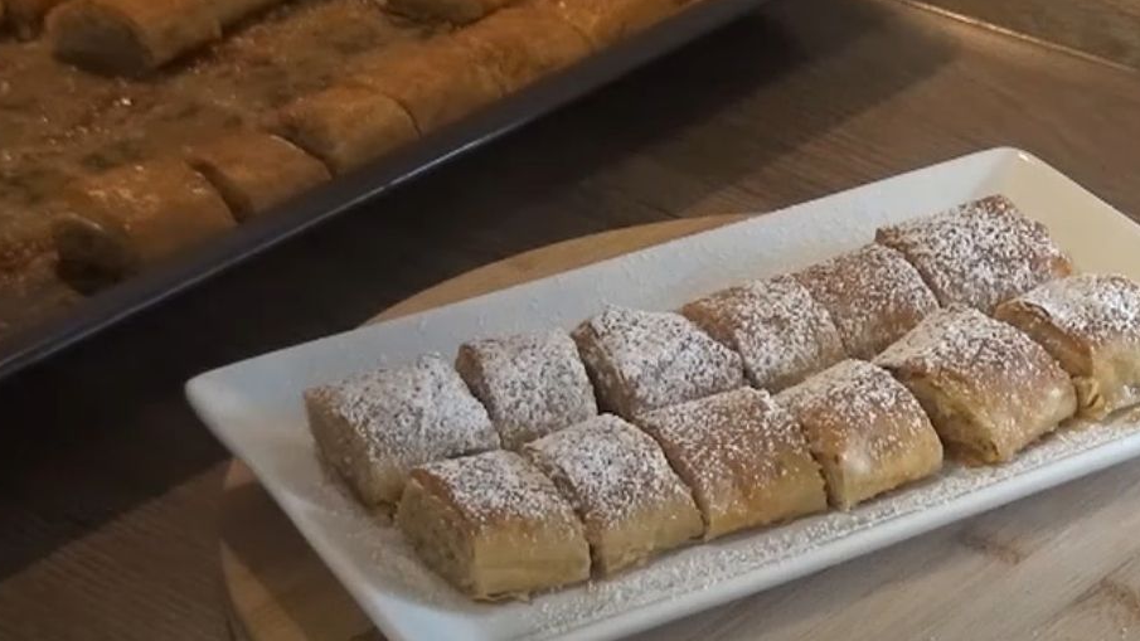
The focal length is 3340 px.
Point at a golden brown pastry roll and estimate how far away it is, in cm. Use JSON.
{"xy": [981, 383], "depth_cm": 93.7}
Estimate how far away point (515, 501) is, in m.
0.90
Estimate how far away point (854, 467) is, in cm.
91.9
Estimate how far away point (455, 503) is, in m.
0.90
